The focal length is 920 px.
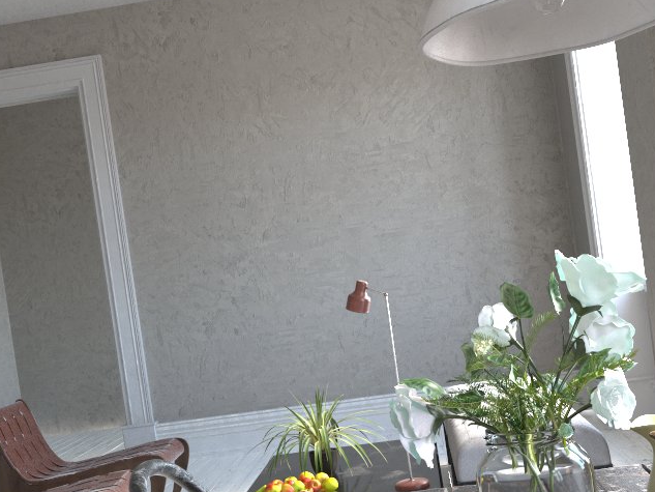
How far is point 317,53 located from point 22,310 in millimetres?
4399

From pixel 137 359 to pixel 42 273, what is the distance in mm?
2957

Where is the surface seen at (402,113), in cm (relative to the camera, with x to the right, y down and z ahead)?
(53, -93, 652)

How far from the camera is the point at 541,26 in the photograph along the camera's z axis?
1.47 m

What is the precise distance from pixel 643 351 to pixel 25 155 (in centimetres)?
632

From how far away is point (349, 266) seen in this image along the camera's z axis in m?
6.52

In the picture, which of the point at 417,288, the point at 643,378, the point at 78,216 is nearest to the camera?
the point at 643,378

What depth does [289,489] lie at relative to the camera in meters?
3.63

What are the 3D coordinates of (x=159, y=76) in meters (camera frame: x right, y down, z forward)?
(-1.20, -1.21, 6.67)

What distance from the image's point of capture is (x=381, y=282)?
21.3ft

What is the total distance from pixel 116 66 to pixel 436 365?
123 inches

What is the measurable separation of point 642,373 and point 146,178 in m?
3.64

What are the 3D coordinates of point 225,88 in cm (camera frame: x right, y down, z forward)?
(-73, -112, 663)

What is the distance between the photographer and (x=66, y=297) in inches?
359

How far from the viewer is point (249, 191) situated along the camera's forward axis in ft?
21.6

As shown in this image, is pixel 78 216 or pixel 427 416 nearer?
pixel 427 416

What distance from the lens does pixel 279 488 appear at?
3685 millimetres

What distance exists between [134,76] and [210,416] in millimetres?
2508

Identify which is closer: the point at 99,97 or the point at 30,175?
the point at 99,97

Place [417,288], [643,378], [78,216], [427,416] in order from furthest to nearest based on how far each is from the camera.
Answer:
[78,216] > [417,288] > [643,378] > [427,416]

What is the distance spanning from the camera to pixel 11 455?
481 cm

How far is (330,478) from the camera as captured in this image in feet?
12.1

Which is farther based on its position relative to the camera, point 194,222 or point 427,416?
point 194,222
